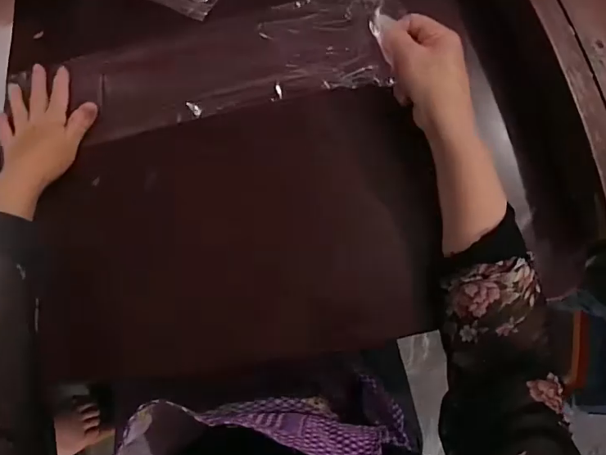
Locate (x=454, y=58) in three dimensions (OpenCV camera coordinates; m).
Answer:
(0.128, -0.133, 0.380)

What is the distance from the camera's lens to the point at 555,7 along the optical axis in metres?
0.402

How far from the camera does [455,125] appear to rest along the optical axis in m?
0.378

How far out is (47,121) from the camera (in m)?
0.462

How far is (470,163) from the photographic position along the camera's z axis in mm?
379

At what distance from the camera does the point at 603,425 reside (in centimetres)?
108.7

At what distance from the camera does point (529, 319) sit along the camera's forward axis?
1.193 feet

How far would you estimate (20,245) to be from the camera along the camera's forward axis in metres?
0.404

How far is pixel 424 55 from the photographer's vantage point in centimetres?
37.8

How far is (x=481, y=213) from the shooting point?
1.260 feet
